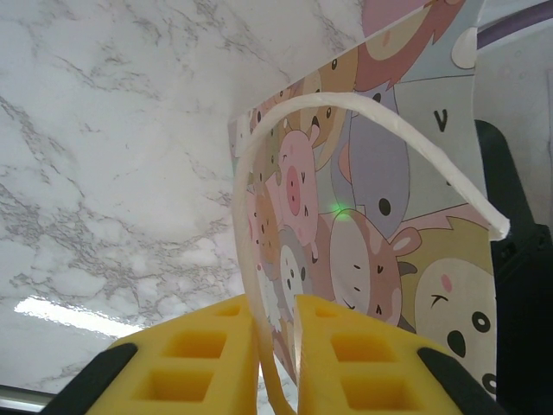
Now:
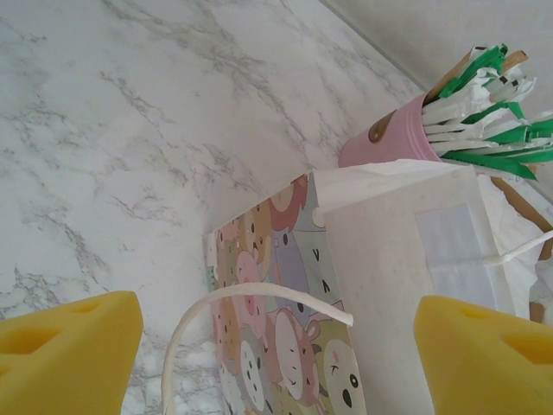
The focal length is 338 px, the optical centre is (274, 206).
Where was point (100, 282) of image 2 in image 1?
[62, 171]
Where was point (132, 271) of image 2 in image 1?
[102, 158]
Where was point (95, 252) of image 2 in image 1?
[49, 134]
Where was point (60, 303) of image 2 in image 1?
[14, 197]
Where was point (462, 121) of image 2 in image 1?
out of view
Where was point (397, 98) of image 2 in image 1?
out of view
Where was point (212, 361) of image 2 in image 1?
[211, 260]
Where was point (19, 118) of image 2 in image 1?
out of view
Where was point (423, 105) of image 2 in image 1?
out of view
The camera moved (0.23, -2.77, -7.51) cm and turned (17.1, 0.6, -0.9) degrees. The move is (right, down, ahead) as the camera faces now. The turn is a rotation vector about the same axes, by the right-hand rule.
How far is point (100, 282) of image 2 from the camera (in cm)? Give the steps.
Same point in image 1: (62, 171)
Lens distortion: small
Without the rotation = (62, 171) rotated by (-17.1, -0.6, 0.9) degrees = (54, 269)
Disparity in x = 54 - 100 = -46 px
Pixels from centre = 54 - 274 = -220 px
Depth = (focal length * move right - pixels from centre * move ahead) / disparity = (338 * 0.23 - (-220) * (-7.51)) / (-46) = (77.74 - 1652.2) / (-46) = -1574.46 / (-46) = 34.2 cm
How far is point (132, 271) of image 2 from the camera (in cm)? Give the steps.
Same point in image 1: (102, 158)
Lens distortion: small
Without the rotation = (102, 158) rotated by (-17.1, -0.6, 0.9) degrees = (97, 257)
Disparity in x = 97 - 132 = -35 px
Pixels from centre = 97 - 274 = -177 px
Depth = (focal length * move right - pixels from centre * move ahead) / disparity = (338 * 0.23 - (-177) * (-7.51)) / (-35) = (77.74 - 1329.27) / (-35) = -1251.53 / (-35) = 35.8 cm
